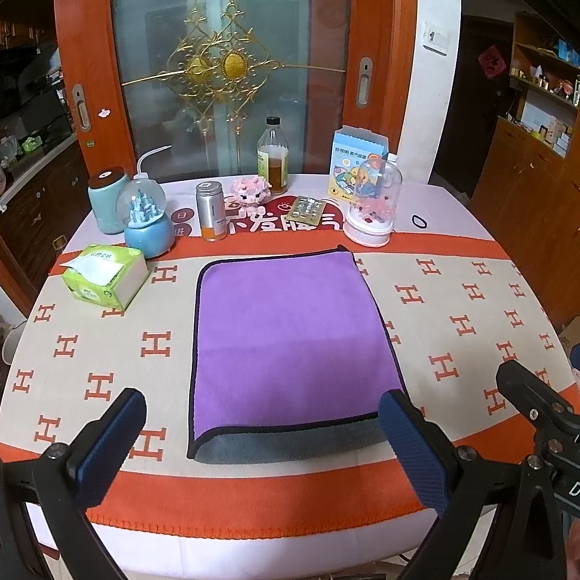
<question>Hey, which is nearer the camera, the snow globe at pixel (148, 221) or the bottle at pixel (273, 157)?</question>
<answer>snow globe</answer>
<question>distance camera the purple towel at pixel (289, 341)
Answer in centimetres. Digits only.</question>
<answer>40.1</answer>
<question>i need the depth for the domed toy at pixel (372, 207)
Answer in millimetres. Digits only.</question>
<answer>494</answer>
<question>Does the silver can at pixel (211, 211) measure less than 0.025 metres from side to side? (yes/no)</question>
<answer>No</answer>
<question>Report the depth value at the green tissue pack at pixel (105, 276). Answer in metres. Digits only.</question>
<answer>0.405</answer>
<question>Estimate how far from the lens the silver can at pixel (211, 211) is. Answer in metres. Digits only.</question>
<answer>0.500</answer>
